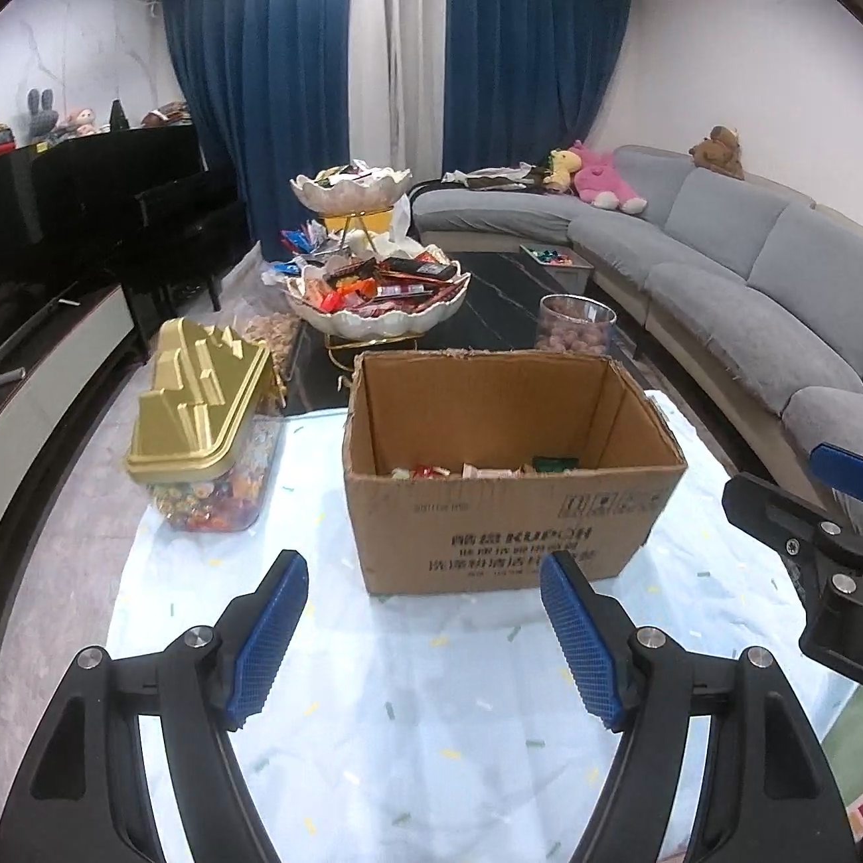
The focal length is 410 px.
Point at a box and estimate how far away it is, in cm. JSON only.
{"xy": [453, 409], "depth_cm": 37.4}
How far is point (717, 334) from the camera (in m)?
0.865
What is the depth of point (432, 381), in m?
0.353
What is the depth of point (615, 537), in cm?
28.3
